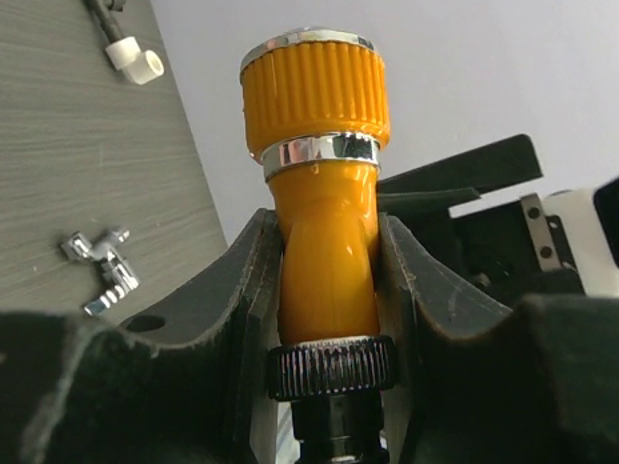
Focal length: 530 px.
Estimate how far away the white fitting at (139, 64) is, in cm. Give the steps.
Physical size: about 6.0 cm
Opposite edges: (116, 41), (153, 78)
Apparent size = sqrt((153 - 116)^2 + (78 - 41)^2) = 52 px
Distance = focal length * physical size / apparent size = 530 * 6.0 / 52 = 61.2 cm
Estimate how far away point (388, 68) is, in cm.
79.5
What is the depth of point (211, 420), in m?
0.060
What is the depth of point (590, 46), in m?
0.748
